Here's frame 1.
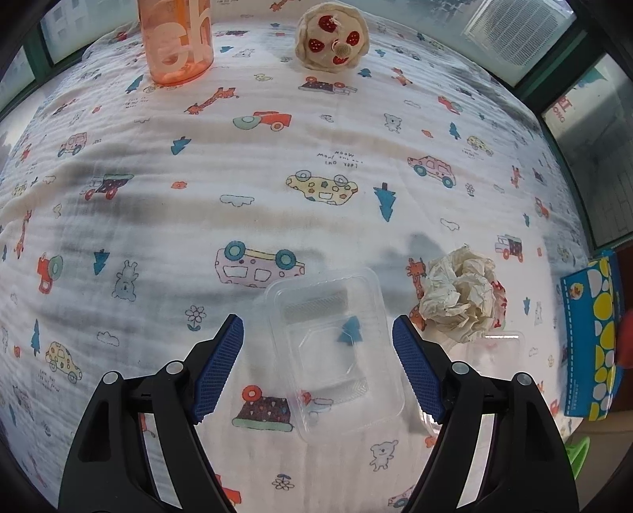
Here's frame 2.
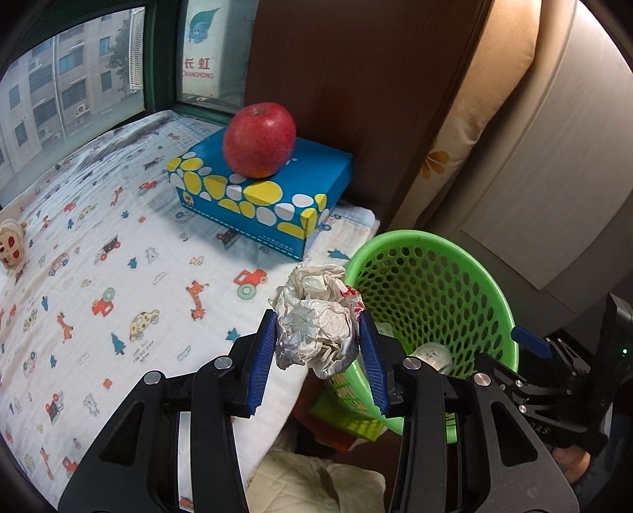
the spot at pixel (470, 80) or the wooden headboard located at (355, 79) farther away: the spot at pixel (470, 80)
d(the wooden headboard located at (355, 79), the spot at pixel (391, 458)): 1.030 metres
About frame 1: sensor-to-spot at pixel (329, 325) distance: 0.142 metres
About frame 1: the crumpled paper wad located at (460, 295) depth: 0.120 metres
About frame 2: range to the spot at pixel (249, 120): 0.221 metres
